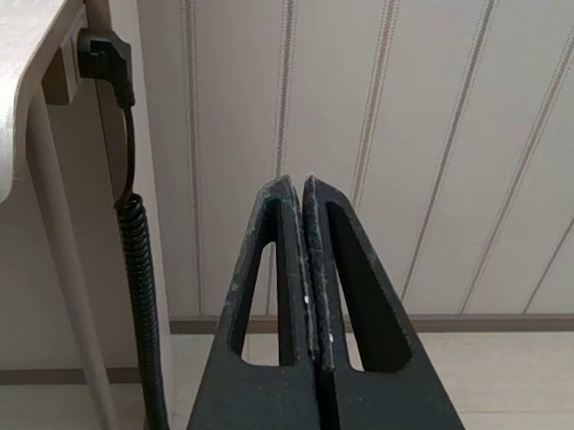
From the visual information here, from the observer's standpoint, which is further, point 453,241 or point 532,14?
point 453,241

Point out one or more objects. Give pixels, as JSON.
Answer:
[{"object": "coiled black cable", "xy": [138, 264]}]

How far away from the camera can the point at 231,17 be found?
24.95 inches

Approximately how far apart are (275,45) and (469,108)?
0.266 meters

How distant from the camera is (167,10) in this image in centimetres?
62.1

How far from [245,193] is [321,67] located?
0.729 ft

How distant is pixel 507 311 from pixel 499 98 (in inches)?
18.12

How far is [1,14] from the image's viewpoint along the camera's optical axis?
1.126ft

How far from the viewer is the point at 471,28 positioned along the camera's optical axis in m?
0.662

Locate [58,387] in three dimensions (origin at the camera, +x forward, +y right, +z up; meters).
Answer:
(0.919, -0.387, -0.291)

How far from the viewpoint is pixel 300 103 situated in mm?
718

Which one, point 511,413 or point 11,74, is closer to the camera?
point 11,74

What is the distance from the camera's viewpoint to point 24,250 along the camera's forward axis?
28.36 inches

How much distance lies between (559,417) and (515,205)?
0.370m

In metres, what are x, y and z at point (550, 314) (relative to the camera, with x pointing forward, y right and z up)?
(1.038, 0.471, -0.179)

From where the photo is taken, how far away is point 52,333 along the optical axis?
843 mm

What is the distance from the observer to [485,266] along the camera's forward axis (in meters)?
0.946

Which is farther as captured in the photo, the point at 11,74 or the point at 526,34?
the point at 526,34
